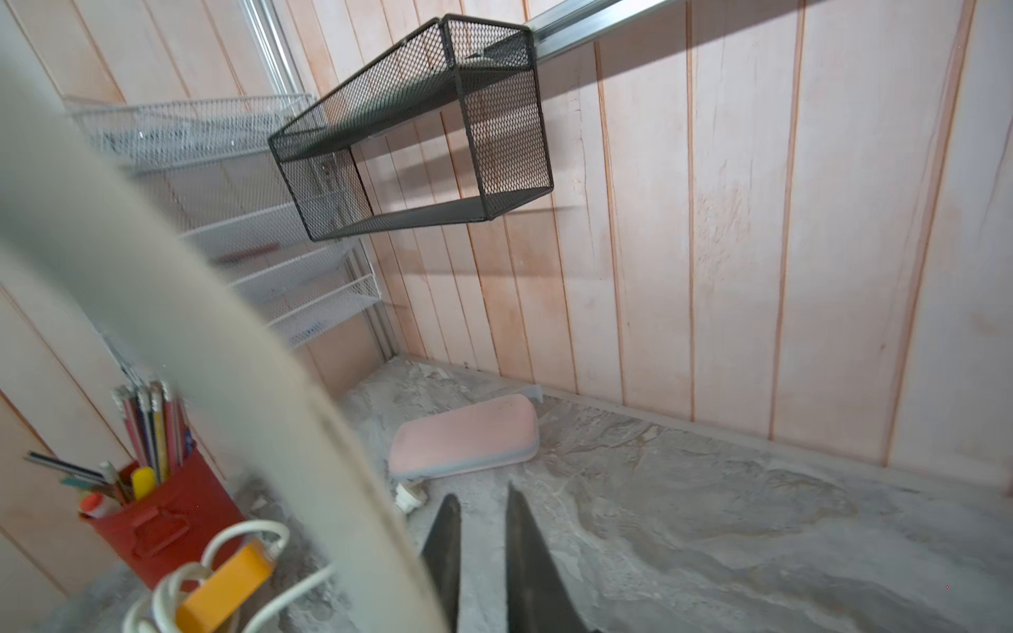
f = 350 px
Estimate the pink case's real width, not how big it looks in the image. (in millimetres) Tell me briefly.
Somewhere near 69 mm.
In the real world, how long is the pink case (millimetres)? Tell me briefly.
Around 171 mm long.
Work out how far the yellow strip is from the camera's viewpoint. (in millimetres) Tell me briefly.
Looks like 284 mm.
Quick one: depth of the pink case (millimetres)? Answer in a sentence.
It's about 390 mm away.
